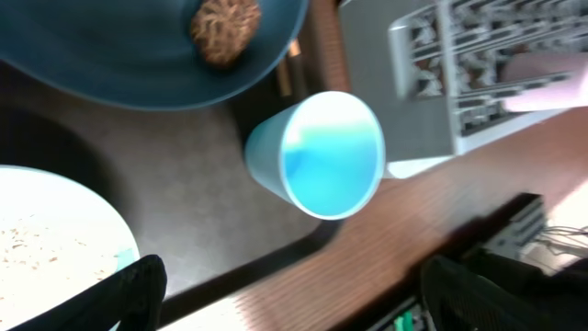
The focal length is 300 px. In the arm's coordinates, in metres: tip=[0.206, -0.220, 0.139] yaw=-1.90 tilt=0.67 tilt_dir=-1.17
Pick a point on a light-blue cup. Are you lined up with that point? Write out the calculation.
Light-blue cup: at (315, 160)
Where the gripper would land if it went straight down: (195, 204)
Gap right in the picture: about 0.089 m
Gap up in the picture: about 0.034 m
Picture right, in the arm's axes = (cos(yaw), sin(yaw)) = (cos(-1.90), sin(-1.90)) = (-0.323, -0.946)
Picture up, in the arm's axes = (-sin(yaw), cos(yaw)) = (0.946, -0.323)
Move = gap right * picture right + gap up * picture up = 0.089 * (-0.323, -0.946) + 0.034 * (0.946, -0.323) = (0.003, -0.095) m
Goal = tip + move = (0.206, -0.220) + (0.003, -0.095) = (0.209, -0.315) m
Length of the move = sqrt(0.003^2 + (-0.095)^2) = 0.095 m
Lined up (within 0.02 m)? 0.095 >= 0.02, so no
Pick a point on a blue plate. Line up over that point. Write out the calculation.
Blue plate: at (108, 50)
Where the gripper would land if it went straight down: (195, 204)
Gap right in the picture: about -0.055 m
Gap up in the picture: about 0.104 m
Picture right, in the arm's axes = (cos(yaw), sin(yaw)) = (cos(-1.90), sin(-1.90)) = (-0.323, -0.946)
Picture up, in the arm's axes = (-sin(yaw), cos(yaw)) = (0.946, -0.323)
Move = gap right * picture right + gap up * picture up = -0.055 * (-0.323, -0.946) + 0.104 * (0.946, -0.323) = (0.116, 0.018) m
Goal = tip + move = (0.206, -0.220) + (0.116, 0.018) = (0.322, -0.202) m
Length of the move = sqrt(0.116^2 + 0.018^2) = 0.117 m
Already lined up (within 0.02 m)? 0.117 >= 0.02, so no
